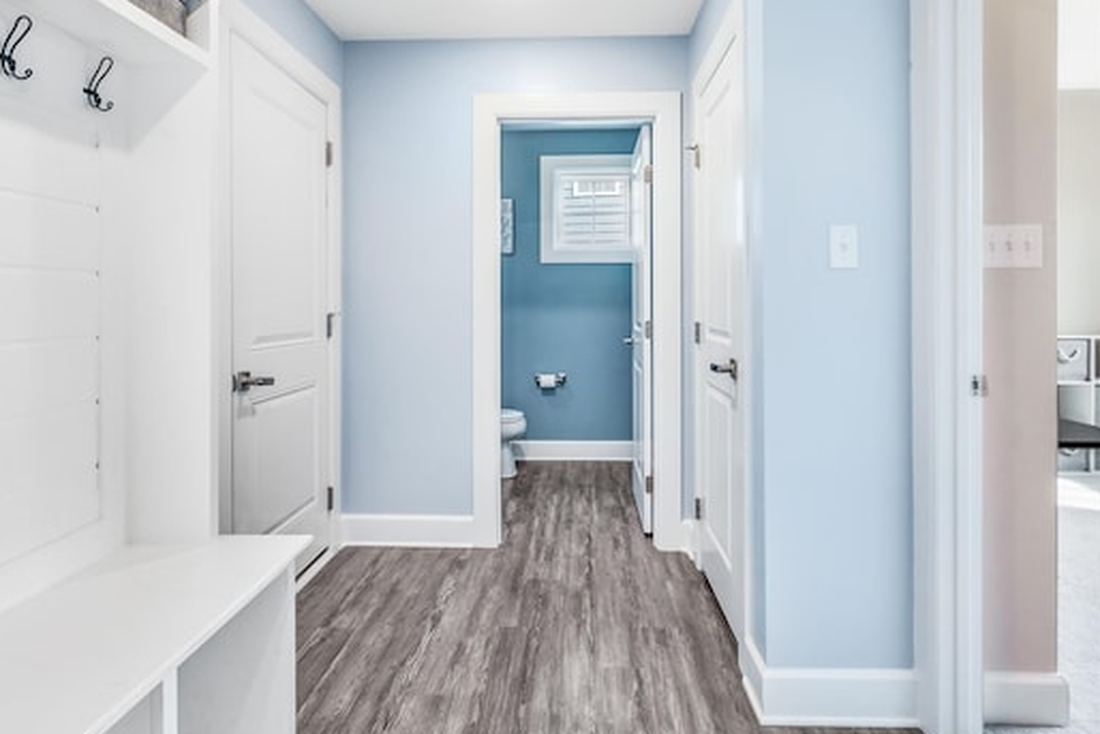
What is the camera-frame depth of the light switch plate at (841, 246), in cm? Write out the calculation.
Opposite edges: (843, 224), (843, 269)
Physical span parallel to the image plane ≈ 12.0 cm
Span in the image = 269 - 224 = 45 px
Focal length ≈ 660 px
Distance = focal length · physical span / span in the image = 660 · 12.0 / 45 = 176.0 cm
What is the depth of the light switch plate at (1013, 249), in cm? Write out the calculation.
Opposite edges: (983, 246), (1043, 246)
Physical span parallel to the image plane ≈ 15.6 cm
Span in the image = 1043 - 983 = 60 px
Distance = focal length · physical span / span in the image = 660 · 15.6 / 60 = 171.6 cm
